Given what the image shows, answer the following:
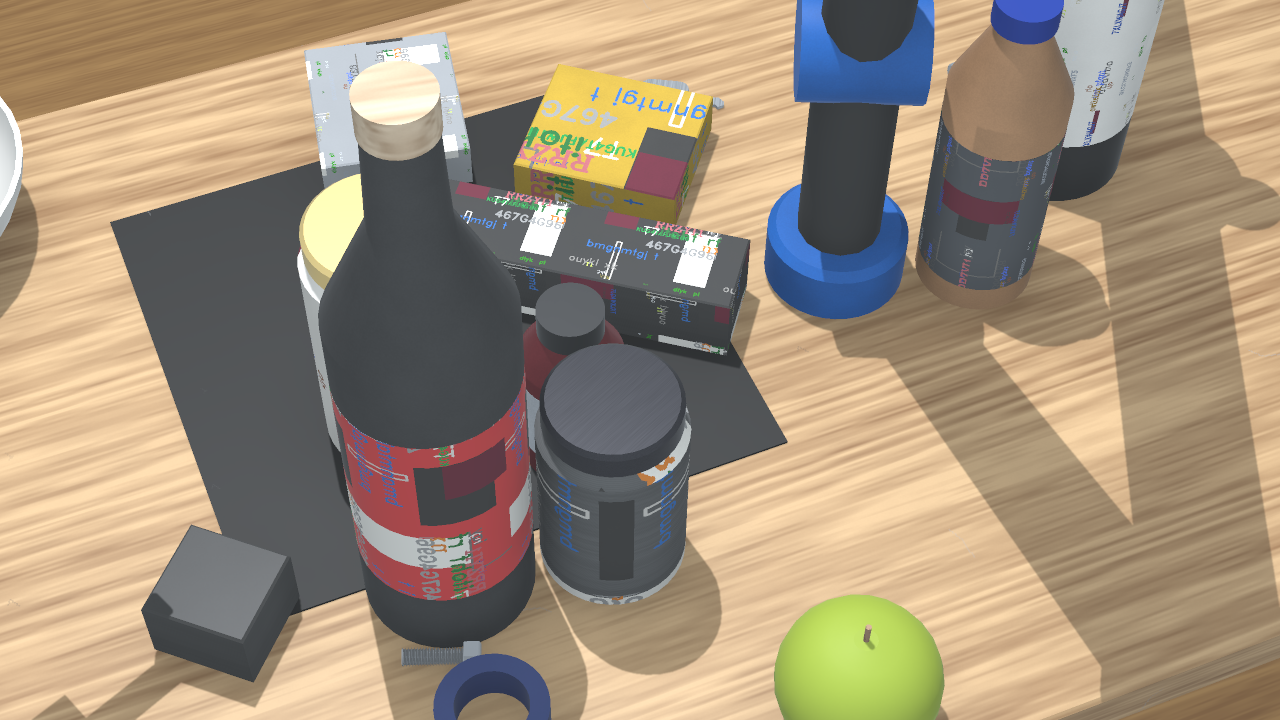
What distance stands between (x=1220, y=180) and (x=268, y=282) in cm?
49.0

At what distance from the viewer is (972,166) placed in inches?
37.46

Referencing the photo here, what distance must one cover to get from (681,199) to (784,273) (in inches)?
3.04

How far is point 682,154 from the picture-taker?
1050mm

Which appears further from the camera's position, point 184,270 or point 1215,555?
point 184,270

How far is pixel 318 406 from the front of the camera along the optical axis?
984 millimetres

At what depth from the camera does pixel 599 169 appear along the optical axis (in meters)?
1.044

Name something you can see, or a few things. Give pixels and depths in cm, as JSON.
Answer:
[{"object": "bottle", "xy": [995, 158], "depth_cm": 94.2}, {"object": "block", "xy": [221, 603], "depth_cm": 87.7}]

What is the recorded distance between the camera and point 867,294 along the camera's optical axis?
3.299ft

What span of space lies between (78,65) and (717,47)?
1.403 metres

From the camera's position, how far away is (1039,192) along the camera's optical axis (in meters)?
0.967

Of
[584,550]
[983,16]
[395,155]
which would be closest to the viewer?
[395,155]

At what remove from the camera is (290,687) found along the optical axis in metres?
0.894

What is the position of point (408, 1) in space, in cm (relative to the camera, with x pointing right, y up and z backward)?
(-26.9, 41.7, -242.5)

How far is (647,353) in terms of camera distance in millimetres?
861

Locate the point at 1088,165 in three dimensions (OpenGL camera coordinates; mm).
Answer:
(226, 98, -1053)

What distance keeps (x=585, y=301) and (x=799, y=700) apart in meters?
0.193

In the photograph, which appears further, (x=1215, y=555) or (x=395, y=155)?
(x=1215, y=555)
